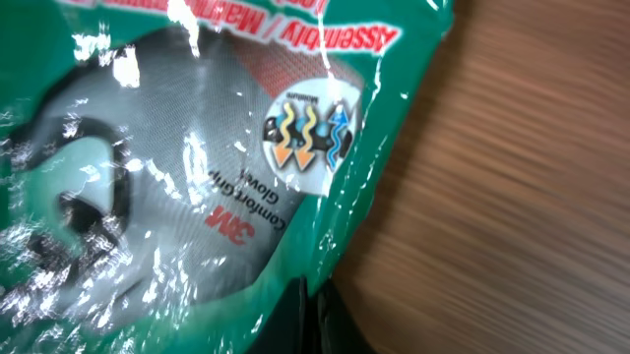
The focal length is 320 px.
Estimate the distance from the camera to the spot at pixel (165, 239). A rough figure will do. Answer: 10 centimeters
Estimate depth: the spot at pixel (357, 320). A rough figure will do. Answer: 10 centimeters
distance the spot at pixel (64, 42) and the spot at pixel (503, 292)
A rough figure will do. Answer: 16 centimeters
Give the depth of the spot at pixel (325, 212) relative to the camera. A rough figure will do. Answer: 9 centimeters
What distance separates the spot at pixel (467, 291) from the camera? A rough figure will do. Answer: 9 centimeters
